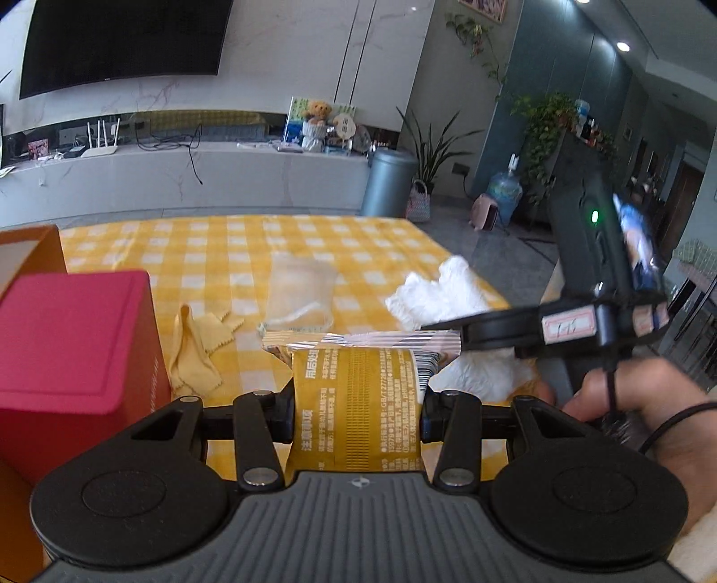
[request] What's the z-distance of the yellow snack packet @ (359,404) from the camera? Measure in feet.
[reply] approx. 0.3ft
[request] Depth of point (314,63) from the viewer? Measure in feet.
[reply] approx. 4.6ft
[request] how far behind point (120,413), depth-wise, is point (217,130)? Measure in feet.
[reply] approx. 4.4ft
[request] Nearer to camera: point (476,257), or point (595,128)?
[reply] point (476,257)
